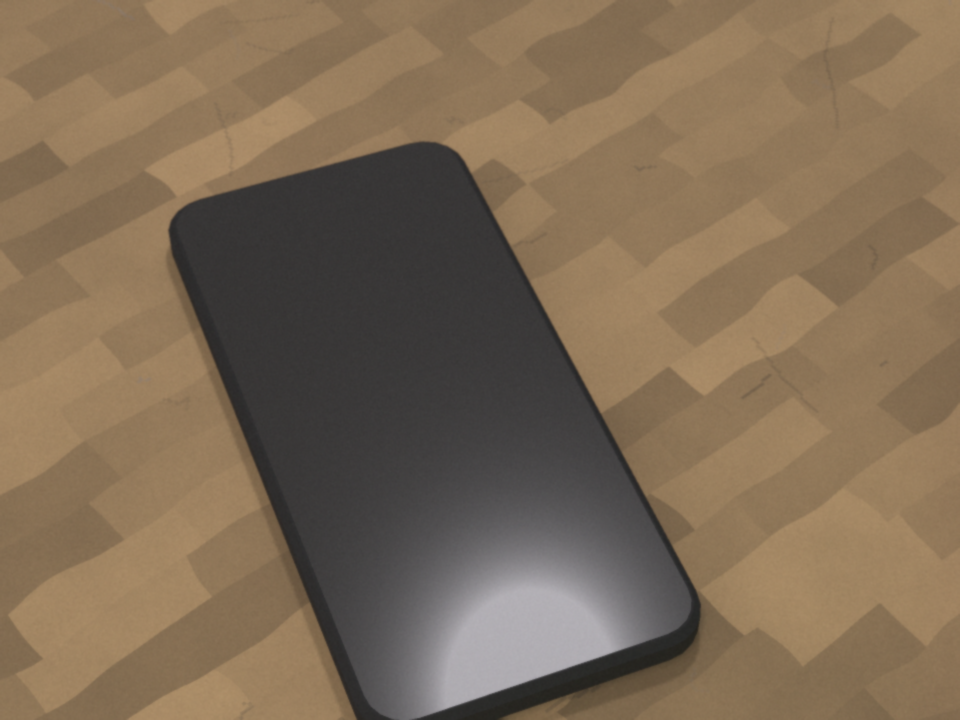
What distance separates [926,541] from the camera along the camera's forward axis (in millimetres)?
418

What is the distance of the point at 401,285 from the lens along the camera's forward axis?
45.0 centimetres

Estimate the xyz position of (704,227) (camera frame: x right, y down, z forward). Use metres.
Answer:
(0.052, -0.031, 0.473)

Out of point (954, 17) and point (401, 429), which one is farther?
point (954, 17)

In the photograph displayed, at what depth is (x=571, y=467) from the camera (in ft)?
1.374

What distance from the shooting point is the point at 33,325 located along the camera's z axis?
0.452 m

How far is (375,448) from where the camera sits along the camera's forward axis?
422 mm

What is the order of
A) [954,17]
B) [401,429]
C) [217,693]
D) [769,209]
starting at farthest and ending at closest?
1. [954,17]
2. [769,209]
3. [401,429]
4. [217,693]

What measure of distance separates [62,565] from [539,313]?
11.5 cm

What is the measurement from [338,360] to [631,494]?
7.0 centimetres

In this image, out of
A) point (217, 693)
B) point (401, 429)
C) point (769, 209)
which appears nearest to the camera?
point (217, 693)

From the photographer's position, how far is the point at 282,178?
0.470 m

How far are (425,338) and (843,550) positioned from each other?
9.9 centimetres

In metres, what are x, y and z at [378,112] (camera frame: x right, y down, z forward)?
(-0.025, -0.060, 0.496)

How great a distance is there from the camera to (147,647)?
0.400 metres

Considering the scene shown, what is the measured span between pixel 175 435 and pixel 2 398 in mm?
39

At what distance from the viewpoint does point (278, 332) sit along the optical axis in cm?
44.1

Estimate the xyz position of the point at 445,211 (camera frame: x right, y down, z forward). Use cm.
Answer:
(-0.8, -3.4, 46.4)

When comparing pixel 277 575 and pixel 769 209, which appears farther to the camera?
pixel 769 209

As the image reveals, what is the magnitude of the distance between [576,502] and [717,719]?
52mm

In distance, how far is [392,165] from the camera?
47.3 centimetres

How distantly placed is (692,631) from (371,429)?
7.9 centimetres
